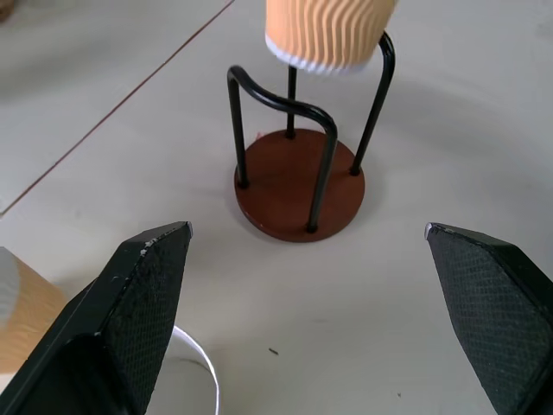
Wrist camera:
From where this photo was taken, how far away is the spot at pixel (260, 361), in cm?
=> 21.4
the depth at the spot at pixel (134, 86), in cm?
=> 33.1
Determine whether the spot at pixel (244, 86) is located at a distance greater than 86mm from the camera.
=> Yep
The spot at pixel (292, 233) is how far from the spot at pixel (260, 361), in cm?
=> 8.8
